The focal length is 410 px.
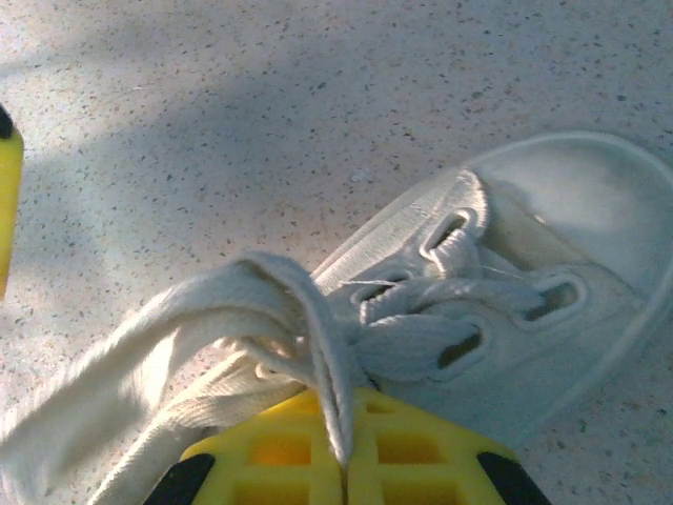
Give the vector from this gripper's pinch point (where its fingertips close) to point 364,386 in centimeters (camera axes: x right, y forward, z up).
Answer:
(0.5, 0.6, 0.3)

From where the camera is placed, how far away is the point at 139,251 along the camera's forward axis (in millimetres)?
236

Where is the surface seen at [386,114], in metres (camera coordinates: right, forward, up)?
(0.026, 0.217, 0.075)

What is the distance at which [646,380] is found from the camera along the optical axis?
0.15 m

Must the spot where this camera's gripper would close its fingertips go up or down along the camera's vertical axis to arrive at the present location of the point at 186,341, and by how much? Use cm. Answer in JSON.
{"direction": "up", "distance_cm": 1.8}

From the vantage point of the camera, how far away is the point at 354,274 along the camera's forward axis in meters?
0.14

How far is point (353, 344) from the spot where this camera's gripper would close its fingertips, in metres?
0.02

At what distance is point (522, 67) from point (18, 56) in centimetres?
38.2

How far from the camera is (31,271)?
256mm

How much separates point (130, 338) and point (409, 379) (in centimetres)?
6.5

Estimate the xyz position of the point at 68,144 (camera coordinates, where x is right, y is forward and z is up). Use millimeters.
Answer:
(-186, 282, 78)

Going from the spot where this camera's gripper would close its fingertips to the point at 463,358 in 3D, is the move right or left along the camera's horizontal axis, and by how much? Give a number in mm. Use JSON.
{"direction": "right", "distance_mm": 33}

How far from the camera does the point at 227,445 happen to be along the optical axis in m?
0.07

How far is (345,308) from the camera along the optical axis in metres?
0.12

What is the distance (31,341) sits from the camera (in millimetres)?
238

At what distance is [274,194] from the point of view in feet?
0.73

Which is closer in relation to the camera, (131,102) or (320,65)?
(320,65)

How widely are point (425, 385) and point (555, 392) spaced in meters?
0.04

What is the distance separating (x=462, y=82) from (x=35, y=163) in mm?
288

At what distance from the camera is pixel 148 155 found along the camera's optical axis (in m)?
0.26

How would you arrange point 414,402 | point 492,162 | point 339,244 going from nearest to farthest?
point 414,402, point 492,162, point 339,244

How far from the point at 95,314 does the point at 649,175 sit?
0.26m

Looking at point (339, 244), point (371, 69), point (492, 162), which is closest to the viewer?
point (492, 162)

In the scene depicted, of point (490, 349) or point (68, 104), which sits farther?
point (68, 104)

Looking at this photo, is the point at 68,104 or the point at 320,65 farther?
the point at 68,104

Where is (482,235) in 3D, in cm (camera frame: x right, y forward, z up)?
(4.6, 13.1, 0.7)

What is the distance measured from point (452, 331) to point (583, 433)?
8.5 centimetres
